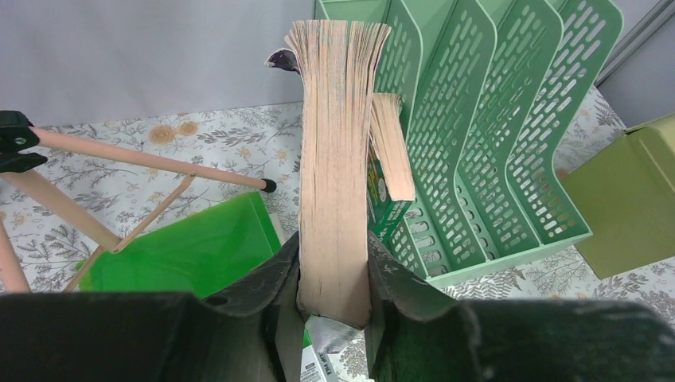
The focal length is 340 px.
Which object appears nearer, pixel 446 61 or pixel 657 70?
pixel 446 61

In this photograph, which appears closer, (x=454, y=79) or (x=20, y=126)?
(x=20, y=126)

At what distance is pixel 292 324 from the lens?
0.089m

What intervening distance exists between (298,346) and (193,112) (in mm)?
557

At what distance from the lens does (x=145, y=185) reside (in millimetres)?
503

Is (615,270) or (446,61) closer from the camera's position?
(446,61)

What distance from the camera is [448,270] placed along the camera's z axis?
1.614 feet

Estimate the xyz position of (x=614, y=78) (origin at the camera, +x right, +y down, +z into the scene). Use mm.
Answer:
(582, -245, 714)

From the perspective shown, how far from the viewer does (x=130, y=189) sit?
0.497m

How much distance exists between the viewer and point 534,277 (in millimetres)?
503

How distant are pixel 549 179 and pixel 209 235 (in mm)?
487

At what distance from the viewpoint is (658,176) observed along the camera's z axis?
15.72 inches

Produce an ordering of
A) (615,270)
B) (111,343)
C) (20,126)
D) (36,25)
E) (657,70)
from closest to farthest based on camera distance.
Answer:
1. (111,343)
2. (20,126)
3. (36,25)
4. (615,270)
5. (657,70)

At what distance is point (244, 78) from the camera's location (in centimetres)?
53.5

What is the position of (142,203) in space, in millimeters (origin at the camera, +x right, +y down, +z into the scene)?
(-283, 12, 489)

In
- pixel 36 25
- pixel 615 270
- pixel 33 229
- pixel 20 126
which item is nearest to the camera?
pixel 20 126

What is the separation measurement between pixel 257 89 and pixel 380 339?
54.7 centimetres

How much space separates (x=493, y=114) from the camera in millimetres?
466

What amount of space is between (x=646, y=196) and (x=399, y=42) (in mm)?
363

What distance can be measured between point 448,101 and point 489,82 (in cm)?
8.5

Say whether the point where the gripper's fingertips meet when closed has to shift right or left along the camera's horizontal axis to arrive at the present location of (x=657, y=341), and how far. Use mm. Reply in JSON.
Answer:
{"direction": "right", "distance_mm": 31}

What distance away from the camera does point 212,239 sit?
1.507ft

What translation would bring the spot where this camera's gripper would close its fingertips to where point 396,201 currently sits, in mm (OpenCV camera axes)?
(53, -12, 157)

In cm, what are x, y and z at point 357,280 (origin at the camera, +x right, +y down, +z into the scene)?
(0.6, 2.8, 11.3)

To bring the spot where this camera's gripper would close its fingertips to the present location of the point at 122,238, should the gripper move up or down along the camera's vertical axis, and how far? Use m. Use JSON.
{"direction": "down", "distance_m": 0.036}

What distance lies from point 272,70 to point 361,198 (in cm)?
47.3

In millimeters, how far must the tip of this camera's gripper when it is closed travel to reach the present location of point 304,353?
293
